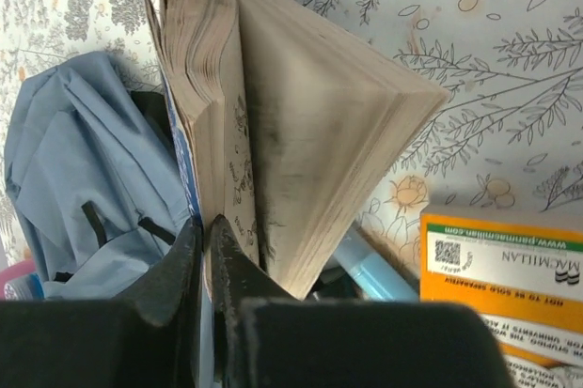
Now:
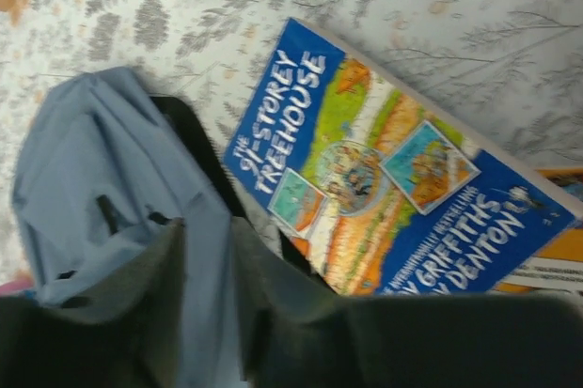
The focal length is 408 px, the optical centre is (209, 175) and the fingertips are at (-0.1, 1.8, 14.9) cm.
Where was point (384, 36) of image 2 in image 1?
[397, 36]
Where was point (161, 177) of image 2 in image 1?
[149, 184]
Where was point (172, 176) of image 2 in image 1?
[161, 186]
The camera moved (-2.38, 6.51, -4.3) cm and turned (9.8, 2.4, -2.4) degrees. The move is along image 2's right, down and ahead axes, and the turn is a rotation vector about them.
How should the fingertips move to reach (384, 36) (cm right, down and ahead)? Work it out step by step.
In image 1: (397, 36)
Lens distortion: small
Without the rotation = (397, 36) rotated by (-9.8, -2.4, 2.4) degrees = (374, 119)
Shift in y = 119 − 36 = 83 px
Pixels from centre = 119 − 175 = -56 px
Depth = (focal length × move down − pixels from centre × move ahead) / shift = (408 × 6.51 − (-56) × (-4.3)) / 83 = (2656.08 − 240.8) / 83 = 2415.28 / 83 = 29.1 cm
Right of the camera ≈ 12.6 cm
Down from the camera ≈ -10.1 cm
Offset = (right, down, depth) − fingertips = (12.6, -10.1, 29.1) − (-0.1, 1.8, 14.9) = (12.7, -11.9, 14.2) cm
Would closing now pinch that exact spot? no
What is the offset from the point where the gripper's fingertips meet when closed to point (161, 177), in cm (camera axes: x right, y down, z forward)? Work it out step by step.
In image 1: (149, 184)
Lens distortion: small
Without the rotation = (149, 184) rotated by (-9.8, -2.4, 2.4) degrees = (128, 252)
Shift in y = 252 − 177 = 75 px
Pixels from centre = 252 − 175 = 77 px
Depth = (focal length × move down − pixels from centre × move ahead) / shift = (408 × 6.51 − 77 × (-4.3)) / 75 = (2656.08 − (-331.1)) / 75 = 2987.18 / 75 = 39.8 cm
Right of the camera = (x − centre x) × depth / focal length = (161 − 209) × 39.8 / 408 = -4.7 cm
Down from the camera = (y − centre y) × depth / focal length = (177 − 175) × 39.8 / 408 = 0.2 cm
Offset = (right, down, depth) − fingertips = (-4.7, 0.2, 39.8) − (-0.1, 1.8, 14.9) = (-4.6, -1.6, 24.9) cm
Would closing now pinch that exact spot? no
